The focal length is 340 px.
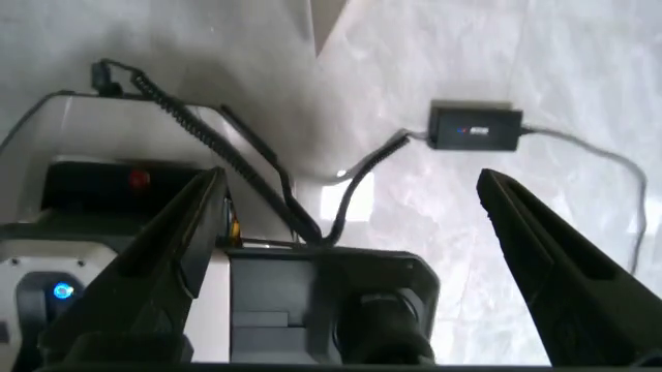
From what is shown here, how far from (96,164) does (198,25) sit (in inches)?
14.05

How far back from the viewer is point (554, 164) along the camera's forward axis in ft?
2.637

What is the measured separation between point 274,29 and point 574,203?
32.52 inches

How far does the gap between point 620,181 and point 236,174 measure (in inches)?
36.03

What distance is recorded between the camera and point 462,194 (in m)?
0.810

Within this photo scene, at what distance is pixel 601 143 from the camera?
31.33 inches

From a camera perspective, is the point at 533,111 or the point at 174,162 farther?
the point at 533,111

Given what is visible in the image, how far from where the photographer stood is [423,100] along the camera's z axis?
0.754 m

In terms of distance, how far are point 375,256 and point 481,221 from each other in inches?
22.87

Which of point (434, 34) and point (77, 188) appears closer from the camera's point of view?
point (77, 188)

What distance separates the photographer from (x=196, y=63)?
70.3cm

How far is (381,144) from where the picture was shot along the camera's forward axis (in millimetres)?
773

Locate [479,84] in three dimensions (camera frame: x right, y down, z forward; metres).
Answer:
(0.337, -0.226, 0.750)

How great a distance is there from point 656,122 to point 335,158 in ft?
2.502

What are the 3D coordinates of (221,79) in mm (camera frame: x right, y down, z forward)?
(-226, -226, 715)

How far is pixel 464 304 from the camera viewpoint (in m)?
0.886

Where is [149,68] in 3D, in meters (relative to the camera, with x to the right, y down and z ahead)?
(-0.372, -0.243, 0.698)

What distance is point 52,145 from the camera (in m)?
0.493

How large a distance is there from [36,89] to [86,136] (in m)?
0.337

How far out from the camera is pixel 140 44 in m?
0.686

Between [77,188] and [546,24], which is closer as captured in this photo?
[77,188]
